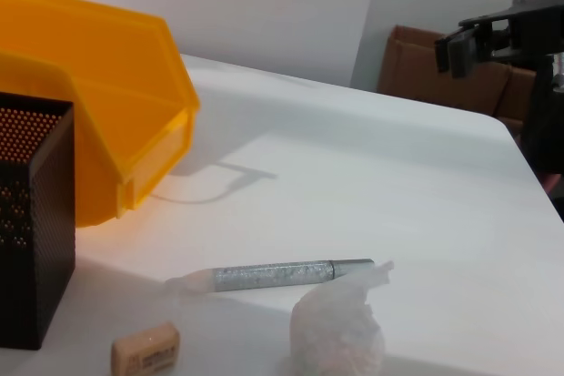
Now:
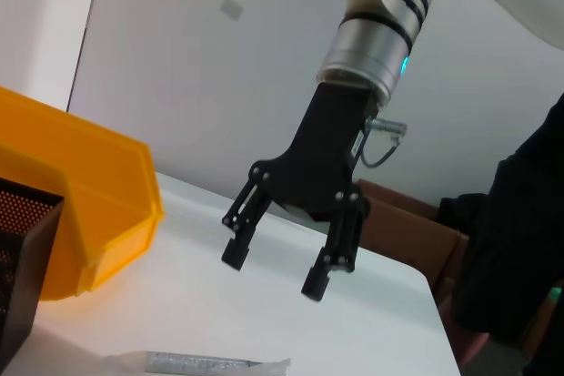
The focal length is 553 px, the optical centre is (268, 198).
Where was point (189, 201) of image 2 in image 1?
[223, 82]
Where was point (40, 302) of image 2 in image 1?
[77, 230]
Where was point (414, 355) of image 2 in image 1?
[513, 220]
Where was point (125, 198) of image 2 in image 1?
[150, 91]
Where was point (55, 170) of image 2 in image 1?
[53, 69]
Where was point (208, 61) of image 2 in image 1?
out of view
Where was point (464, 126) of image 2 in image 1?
out of view
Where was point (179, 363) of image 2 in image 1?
[252, 277]
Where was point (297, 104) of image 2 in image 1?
out of view
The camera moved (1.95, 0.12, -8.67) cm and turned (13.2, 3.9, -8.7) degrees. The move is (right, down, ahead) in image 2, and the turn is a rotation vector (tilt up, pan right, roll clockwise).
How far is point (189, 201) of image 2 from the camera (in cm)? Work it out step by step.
Same point in image 1: (223, 82)
Lens distortion: small
Corrected for the turn = (223, 82) rotated by (-13.2, -3.9, 8.7) degrees = (195, 202)
Parallax in x = 195 - 189 = 6 px, too small to triangulate
Depth by eye ≈ 76.1 cm
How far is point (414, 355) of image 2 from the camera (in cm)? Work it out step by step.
Same point in image 1: (513, 220)
Lens distortion: small
Corrected for the turn = (513, 220) rotated by (-13.2, -3.9, 8.7) degrees = (463, 384)
Parallax in x = 463 - 414 = 49 px
Pixels from centre = 463 - 268 = 195 px
Depth = (focal length × move right - pixels from centre × move ahead) / parallax = (553 × 1.95 - 195 × (-8.67)) / 49 = (1078.35 - (-1690.65)) / 49 = 2769 / 49 = 56.5 cm
